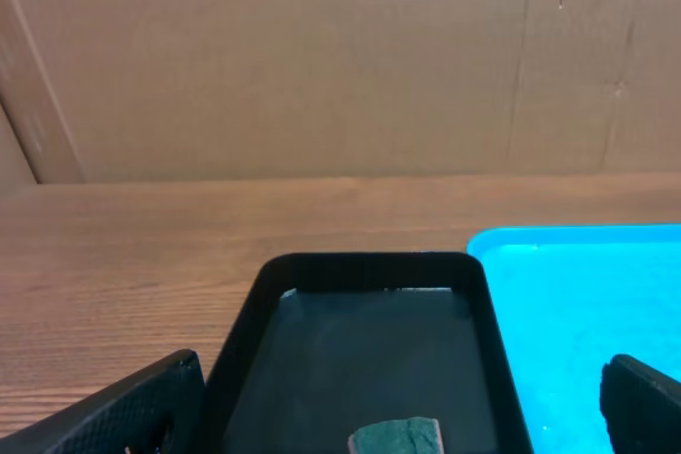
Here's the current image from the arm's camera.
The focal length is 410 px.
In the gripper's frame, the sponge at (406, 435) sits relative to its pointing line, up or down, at 13.3 centimetres down.
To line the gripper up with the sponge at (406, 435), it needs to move 0.2 centimetres to the right.
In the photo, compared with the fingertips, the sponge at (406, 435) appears lower.
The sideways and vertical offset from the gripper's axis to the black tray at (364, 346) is 3.0 centimetres to the left and 15.0 centimetres down.
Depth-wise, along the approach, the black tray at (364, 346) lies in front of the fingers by 17.3 centimetres.
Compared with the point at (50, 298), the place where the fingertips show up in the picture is lower.
